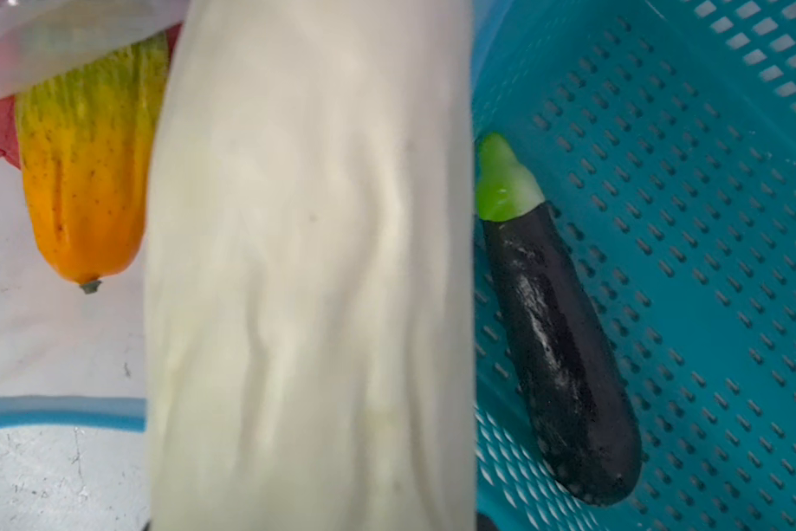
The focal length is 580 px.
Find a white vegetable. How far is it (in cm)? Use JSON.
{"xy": [308, 259], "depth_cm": 6.3}
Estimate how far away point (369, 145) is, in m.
0.06
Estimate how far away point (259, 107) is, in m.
0.07
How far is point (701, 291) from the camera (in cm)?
28.9
